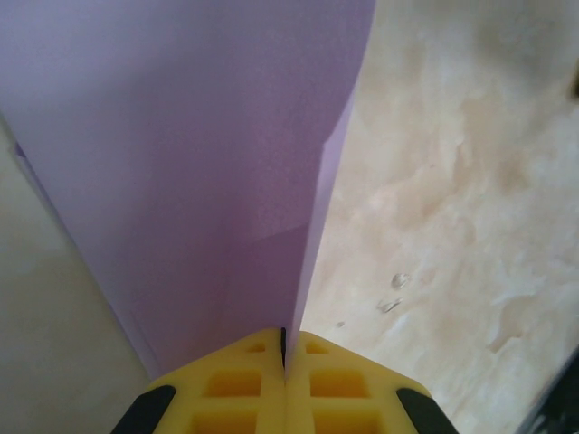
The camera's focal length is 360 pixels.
The paper plane at (200,163) lies at roughly 90 mm from the camera.
Point (524,387) lies at a distance from the paper plane at (200,163) of about 232 mm.
The z-distance from the camera to point (541,133) is 181 mm.
Along the camera's viewing axis, point (524,387) is 208 mm out.
In this image, the depth of point (384,183) is roughly 126 mm.
Looking at point (102,268) and point (498,373), what sits nearer the lens is point (102,268).
Of point (177,196) and point (343,130), the camera is farther from point (343,130).
